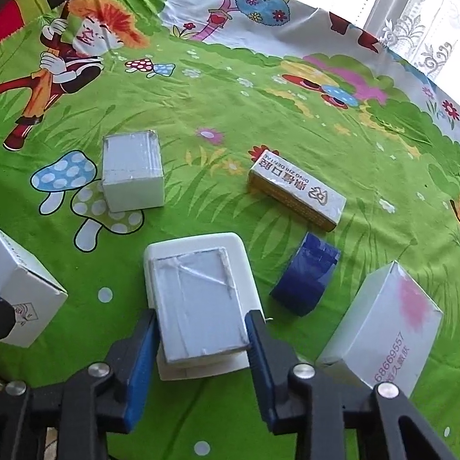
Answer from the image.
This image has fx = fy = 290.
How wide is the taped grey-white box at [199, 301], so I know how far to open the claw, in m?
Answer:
Probably around 0.032 meters.
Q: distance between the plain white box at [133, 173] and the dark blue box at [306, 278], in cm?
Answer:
It comes to 12.6 centimeters.
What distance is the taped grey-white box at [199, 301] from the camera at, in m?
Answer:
Its depth is about 0.109 meters.
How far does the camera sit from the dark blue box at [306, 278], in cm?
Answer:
It's roughly 16.8 centimeters from the lens.
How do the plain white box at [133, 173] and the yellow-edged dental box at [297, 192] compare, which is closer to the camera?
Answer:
The plain white box, I think.
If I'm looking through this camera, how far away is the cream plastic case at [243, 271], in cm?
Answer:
That's 16.4 centimeters.
